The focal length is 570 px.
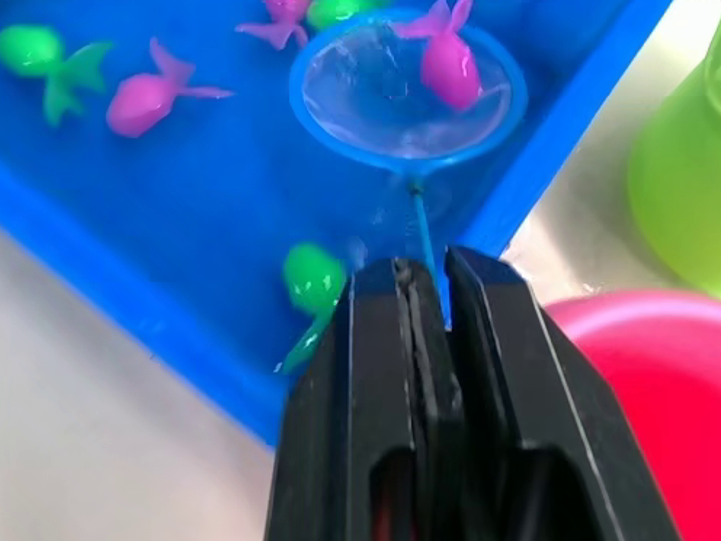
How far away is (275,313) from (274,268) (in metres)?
0.01

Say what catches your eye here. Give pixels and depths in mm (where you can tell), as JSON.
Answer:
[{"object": "net", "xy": [406, 92]}, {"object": "pink fish", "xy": [446, 57], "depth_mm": 180}]

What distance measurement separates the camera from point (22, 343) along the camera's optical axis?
194mm

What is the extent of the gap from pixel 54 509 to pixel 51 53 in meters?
0.15

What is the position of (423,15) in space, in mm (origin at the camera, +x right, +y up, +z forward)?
(22, 87, 191)

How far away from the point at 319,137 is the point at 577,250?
108 mm

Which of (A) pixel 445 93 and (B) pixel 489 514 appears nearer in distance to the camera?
(B) pixel 489 514

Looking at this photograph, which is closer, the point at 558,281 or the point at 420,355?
the point at 420,355

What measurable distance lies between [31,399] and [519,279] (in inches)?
6.99

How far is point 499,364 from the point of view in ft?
0.20

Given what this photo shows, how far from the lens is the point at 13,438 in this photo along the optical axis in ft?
0.61

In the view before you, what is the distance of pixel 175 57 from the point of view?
0.684ft

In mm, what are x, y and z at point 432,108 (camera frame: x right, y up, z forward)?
(24, 53, 185)

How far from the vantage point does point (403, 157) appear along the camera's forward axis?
174 millimetres

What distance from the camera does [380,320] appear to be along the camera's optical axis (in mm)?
68

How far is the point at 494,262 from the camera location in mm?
80

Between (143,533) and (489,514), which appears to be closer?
(489,514)

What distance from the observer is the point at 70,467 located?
7.33 inches
